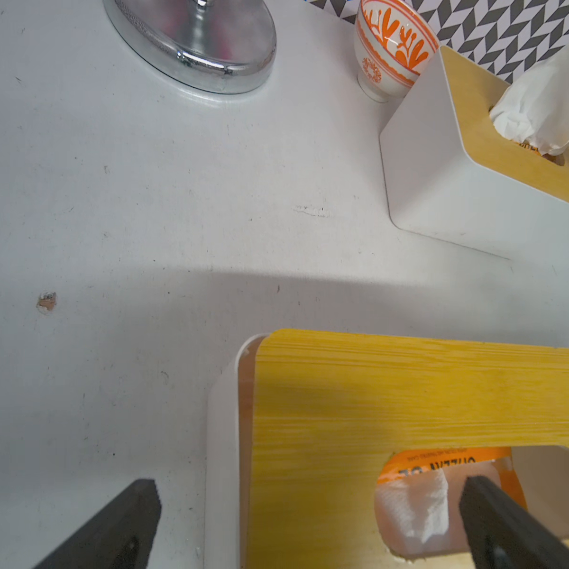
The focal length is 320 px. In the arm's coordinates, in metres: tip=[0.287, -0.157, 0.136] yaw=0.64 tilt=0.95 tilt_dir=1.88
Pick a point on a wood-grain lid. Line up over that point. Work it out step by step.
Wood-grain lid: at (427, 390)
Going straight down, the gripper lands at: (276, 482)
Gap right in the image ≈ 0.069 m
Gap up in the image ≈ 0.034 m
Image right, in the arm's axes = (cos(yaw), sin(yaw)) = (cos(0.64), sin(0.64)) = (0.802, 0.597)
Image up, in the arm's axes = (-sin(yaw), cos(yaw)) = (-0.597, 0.802)
Move = gap right × image right + gap up × image up = 0.069 × (0.802, 0.597) + 0.034 × (-0.597, 0.802) = (0.035, 0.068) m
Goal = tip + move = (0.287, -0.157) + (0.035, 0.068) = (0.322, -0.089) m
Distance to move = √(0.035² + 0.068²) = 0.076 m
Lined up before the move (within 0.02 m)? 0.076 ≥ 0.02, so no
